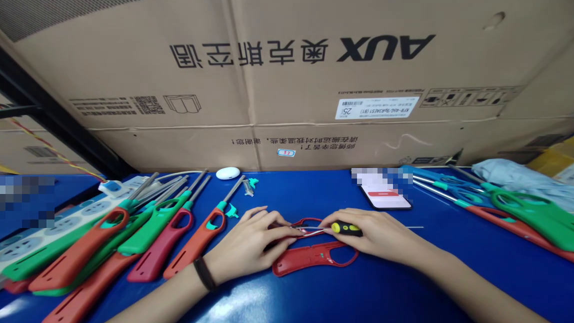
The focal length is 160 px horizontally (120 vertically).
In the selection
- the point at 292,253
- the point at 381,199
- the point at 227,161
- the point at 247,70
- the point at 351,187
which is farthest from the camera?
the point at 227,161

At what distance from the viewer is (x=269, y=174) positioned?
0.435m

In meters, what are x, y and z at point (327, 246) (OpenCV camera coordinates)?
(0.063, 0.176, 0.244)

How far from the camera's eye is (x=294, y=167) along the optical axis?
1.452 feet

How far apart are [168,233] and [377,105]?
476mm

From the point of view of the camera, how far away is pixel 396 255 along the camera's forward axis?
18.9 cm

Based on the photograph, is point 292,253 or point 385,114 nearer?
point 292,253

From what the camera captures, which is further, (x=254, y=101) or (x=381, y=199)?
(x=381, y=199)

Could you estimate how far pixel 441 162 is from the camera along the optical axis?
1.522 feet

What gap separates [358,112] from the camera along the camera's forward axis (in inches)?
12.83

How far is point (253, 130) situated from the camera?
13.89 inches

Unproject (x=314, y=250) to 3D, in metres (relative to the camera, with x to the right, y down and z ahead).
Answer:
(0.041, 0.180, 0.237)

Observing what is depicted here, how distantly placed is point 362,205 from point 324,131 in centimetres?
22.0

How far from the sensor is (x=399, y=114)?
33.4 centimetres

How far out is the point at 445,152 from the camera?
0.437 metres

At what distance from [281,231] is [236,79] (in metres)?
0.331

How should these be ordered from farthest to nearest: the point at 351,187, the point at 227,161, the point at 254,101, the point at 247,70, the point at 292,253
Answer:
the point at 227,161, the point at 351,187, the point at 254,101, the point at 247,70, the point at 292,253

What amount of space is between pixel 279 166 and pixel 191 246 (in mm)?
285

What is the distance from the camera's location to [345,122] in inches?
13.39

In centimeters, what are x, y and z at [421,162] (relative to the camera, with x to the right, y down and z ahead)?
(36.6, 0.4, 45.4)

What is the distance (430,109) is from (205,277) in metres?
0.508

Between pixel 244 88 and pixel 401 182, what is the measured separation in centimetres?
40.9

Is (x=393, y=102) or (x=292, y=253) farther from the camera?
(x=393, y=102)
